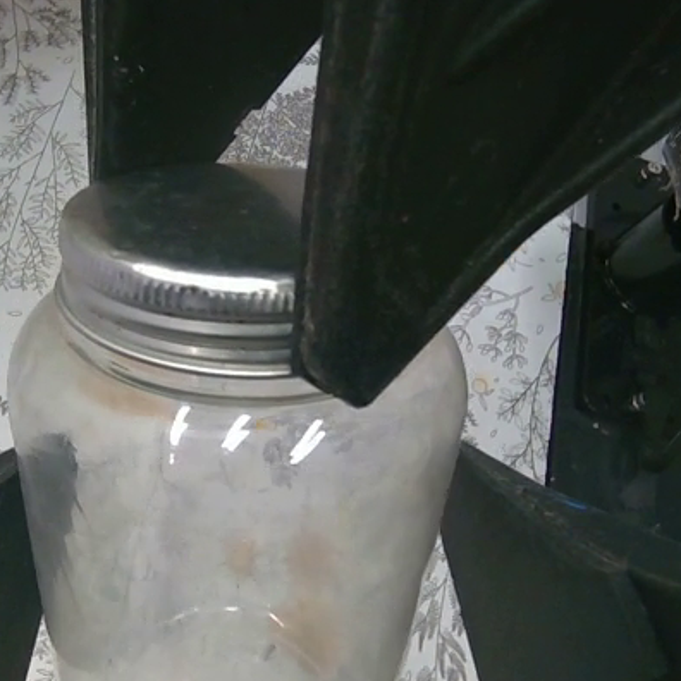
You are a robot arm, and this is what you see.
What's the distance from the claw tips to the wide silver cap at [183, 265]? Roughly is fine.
8 cm
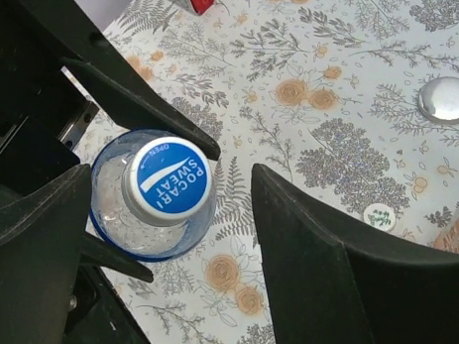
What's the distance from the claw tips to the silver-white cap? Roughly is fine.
39 cm
